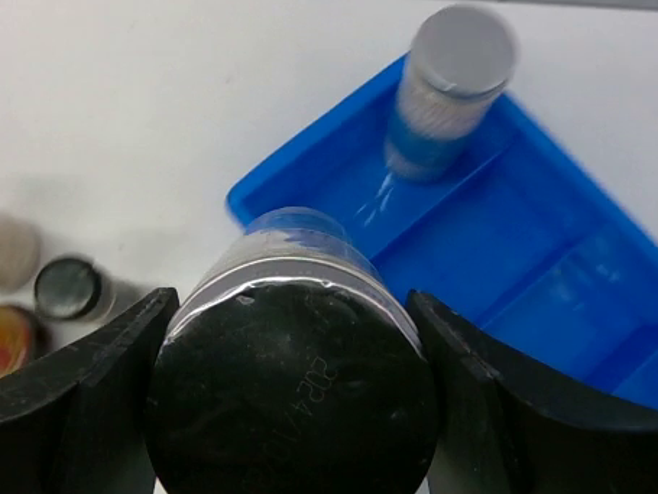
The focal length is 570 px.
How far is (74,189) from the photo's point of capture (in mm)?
446

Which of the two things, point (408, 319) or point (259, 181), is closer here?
point (408, 319)

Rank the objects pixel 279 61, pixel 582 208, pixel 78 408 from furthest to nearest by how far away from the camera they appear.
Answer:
pixel 279 61 > pixel 582 208 > pixel 78 408

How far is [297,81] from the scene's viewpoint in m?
0.476

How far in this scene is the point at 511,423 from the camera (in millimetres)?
76

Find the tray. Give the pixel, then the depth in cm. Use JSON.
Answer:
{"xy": [584, 296], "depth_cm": 44.3}

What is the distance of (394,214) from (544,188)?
4.35 inches

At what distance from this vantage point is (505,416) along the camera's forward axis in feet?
0.255

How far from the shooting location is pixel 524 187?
0.434 m

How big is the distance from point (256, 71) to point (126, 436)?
1.363 ft

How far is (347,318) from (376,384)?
0.042 feet

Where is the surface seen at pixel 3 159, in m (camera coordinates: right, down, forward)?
(-0.269, -0.072, 0.449)

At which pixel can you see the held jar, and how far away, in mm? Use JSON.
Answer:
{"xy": [292, 419], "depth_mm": 103}

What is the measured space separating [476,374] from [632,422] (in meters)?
0.028

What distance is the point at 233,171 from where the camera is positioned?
0.456m

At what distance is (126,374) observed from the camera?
0.345ft

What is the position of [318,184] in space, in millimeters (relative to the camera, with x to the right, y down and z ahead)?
(-8, -50, 446)

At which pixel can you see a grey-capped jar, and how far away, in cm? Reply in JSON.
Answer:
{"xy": [447, 94], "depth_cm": 31.9}

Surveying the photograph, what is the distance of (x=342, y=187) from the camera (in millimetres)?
455

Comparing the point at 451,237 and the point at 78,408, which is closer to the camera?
the point at 78,408
